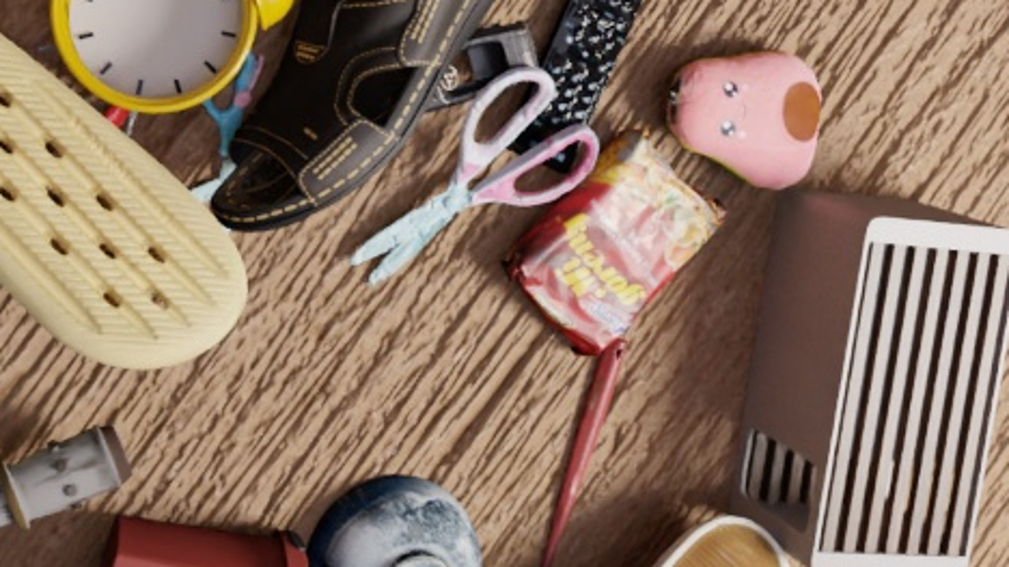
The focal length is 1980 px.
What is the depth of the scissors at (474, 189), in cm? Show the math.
Edges: (557, 88), (367, 280)
Real size across the view ≈ 16.4 cm
Size in pixels = √((557 − 367)² + (280 − 88)²) = 270 px
Depth = focal length × real size ÷ size in pixels = 1980 × 16.4 ÷ 270 = 120.3 cm
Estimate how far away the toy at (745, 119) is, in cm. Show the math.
Edges: (667, 119), (821, 119)
Real size across the view ≈ 9.8 cm
Size in pixels = 821 − 667 = 154 px
Depth = focal length × real size ÷ size in pixels = 1980 × 9.8 ÷ 154 = 126.0 cm
